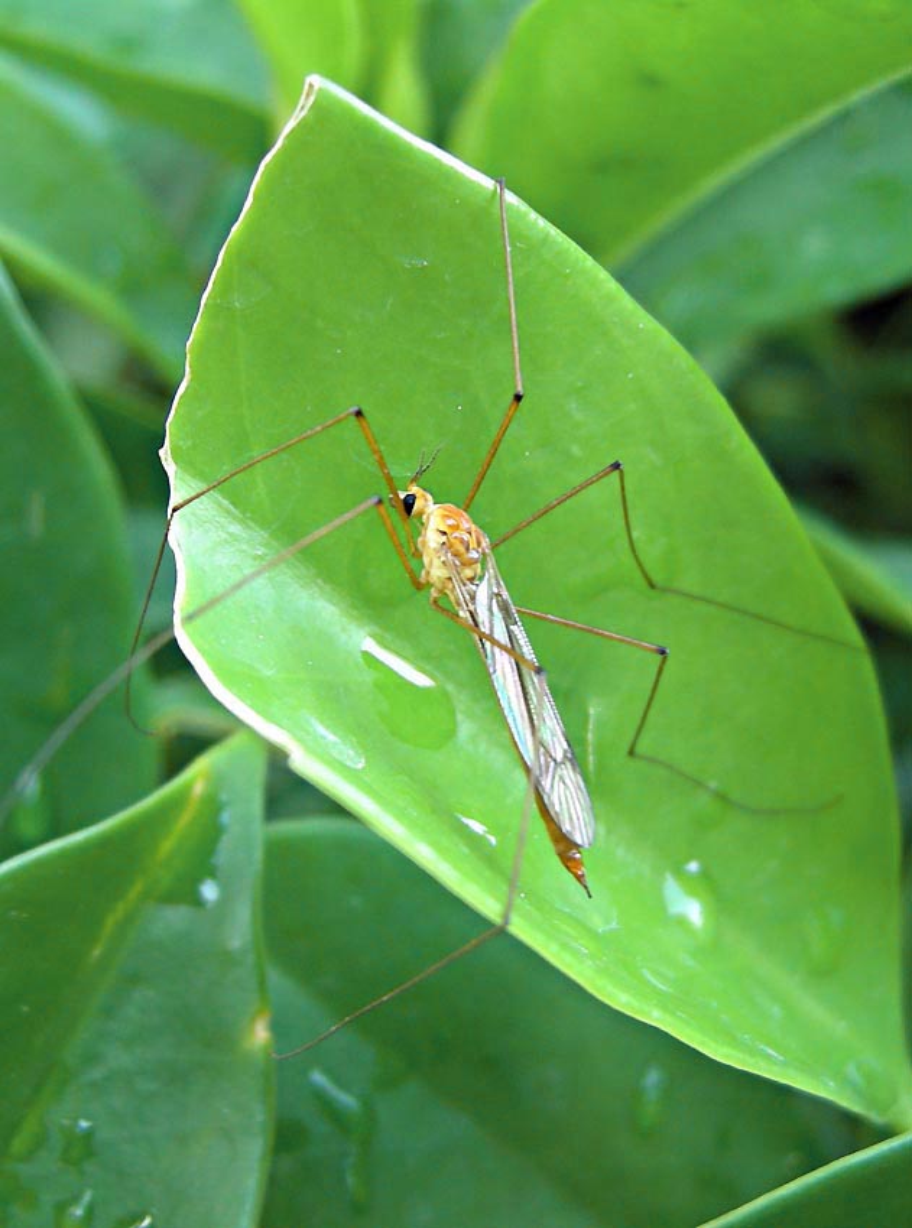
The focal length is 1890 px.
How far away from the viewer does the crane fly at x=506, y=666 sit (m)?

About 0.070 meters from the camera.

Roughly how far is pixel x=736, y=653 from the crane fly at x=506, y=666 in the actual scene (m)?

Estimated: 0.009 meters.

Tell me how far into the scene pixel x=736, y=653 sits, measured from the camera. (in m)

I'd say 0.070 meters.

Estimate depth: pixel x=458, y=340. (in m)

0.066 meters.

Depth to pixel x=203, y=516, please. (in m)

About 0.062 meters.

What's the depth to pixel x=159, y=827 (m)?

Somewhere near 0.062 meters.

